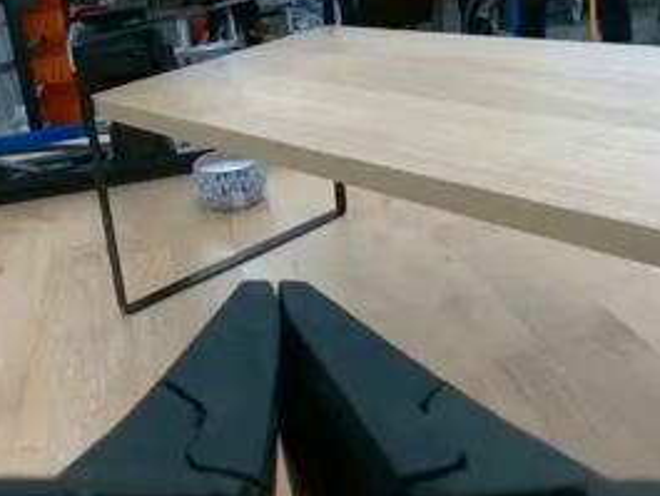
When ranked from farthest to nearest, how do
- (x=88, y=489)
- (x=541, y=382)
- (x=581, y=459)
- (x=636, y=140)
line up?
(x=541, y=382) > (x=581, y=459) > (x=636, y=140) > (x=88, y=489)

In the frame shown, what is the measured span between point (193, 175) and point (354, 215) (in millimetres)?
197

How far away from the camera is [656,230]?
23.3 centimetres

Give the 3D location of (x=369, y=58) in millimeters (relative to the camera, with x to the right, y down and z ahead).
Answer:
(21, -107, 459)

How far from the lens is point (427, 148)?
310 millimetres

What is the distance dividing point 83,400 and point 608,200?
0.296 metres

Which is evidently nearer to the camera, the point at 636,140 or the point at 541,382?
the point at 636,140

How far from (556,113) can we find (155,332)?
0.901ft

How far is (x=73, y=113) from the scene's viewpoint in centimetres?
279.7

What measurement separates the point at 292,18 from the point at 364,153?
2155 millimetres

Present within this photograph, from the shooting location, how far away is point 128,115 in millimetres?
425

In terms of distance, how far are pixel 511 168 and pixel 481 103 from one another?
8.3 centimetres

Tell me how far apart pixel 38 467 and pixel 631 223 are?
0.290 m

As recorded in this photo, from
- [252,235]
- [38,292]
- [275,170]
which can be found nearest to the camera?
[38,292]

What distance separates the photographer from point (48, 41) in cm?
267.7

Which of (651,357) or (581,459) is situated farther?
(651,357)

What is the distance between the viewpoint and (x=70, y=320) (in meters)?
0.512

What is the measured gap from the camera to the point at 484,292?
1.677 feet

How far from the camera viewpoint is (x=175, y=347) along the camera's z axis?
0.476 meters

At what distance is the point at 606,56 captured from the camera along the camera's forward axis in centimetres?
40.3

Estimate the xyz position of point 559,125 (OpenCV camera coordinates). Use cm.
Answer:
(8.4, -4.7, 31.8)

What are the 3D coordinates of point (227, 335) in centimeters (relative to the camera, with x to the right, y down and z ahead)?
(-1.1, 0.9, 8.7)

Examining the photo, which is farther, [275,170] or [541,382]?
[275,170]
